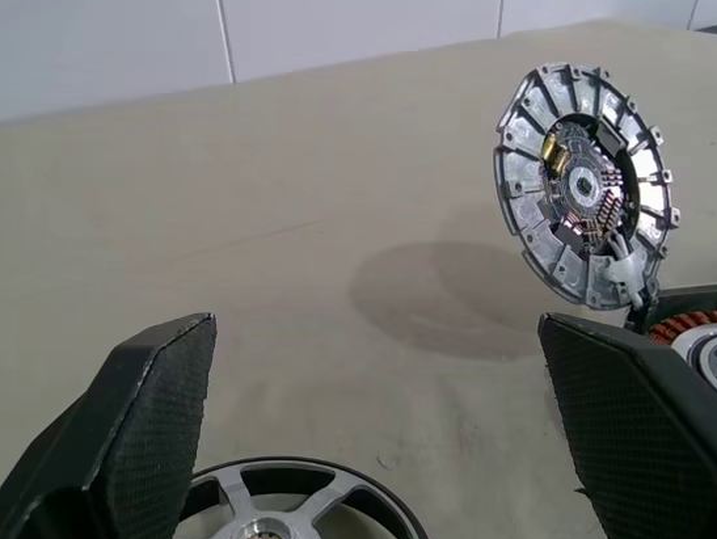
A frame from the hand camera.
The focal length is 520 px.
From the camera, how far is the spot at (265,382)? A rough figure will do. 20 centimetres.
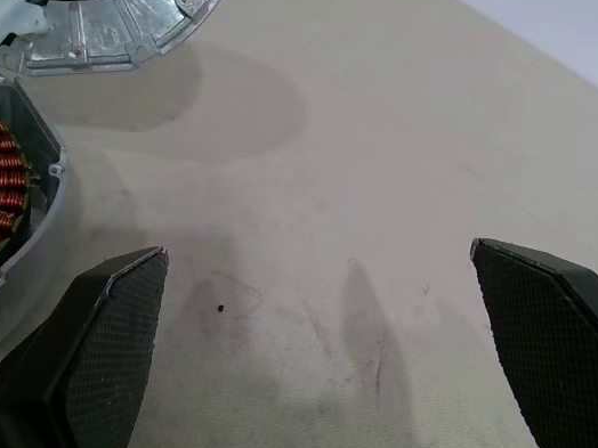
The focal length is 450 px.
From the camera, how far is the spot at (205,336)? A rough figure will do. 12 centimetres.
